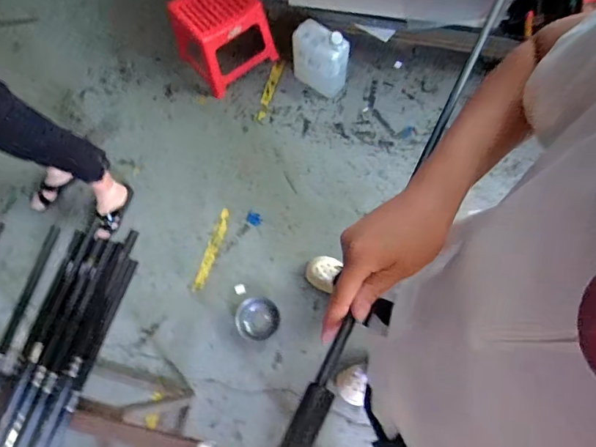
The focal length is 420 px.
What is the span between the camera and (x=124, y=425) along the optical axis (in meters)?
0.794

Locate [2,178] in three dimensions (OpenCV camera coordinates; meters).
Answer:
(-1.224, -0.187, 1.736)

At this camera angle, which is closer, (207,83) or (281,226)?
(281,226)

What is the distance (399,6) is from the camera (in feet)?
4.323

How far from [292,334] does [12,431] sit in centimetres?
75.3

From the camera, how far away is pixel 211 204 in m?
1.450

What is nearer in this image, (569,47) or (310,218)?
(569,47)

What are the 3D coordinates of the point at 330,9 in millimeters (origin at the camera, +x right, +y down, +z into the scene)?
(106, -707, 1383)

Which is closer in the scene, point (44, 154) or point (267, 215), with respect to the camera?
point (44, 154)

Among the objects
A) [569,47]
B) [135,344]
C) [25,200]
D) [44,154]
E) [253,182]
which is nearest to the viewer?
[569,47]

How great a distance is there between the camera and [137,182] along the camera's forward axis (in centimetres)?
149.1

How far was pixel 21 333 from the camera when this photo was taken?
4.364 ft

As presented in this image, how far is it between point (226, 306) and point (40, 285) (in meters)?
0.664

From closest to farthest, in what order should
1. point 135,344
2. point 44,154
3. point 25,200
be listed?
point 44,154 < point 135,344 < point 25,200

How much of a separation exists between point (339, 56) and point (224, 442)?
127.3 cm

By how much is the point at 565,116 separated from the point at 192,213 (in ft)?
4.155

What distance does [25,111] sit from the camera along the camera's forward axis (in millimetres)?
1023

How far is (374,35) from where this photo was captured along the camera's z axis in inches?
57.75

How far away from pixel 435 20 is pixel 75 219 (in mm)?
1413

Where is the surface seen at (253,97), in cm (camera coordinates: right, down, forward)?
(-16.7, -47.4, 157.1)

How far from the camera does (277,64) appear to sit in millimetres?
1567

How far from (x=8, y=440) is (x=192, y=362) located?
59.3 centimetres

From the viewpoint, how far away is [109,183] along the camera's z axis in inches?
51.09
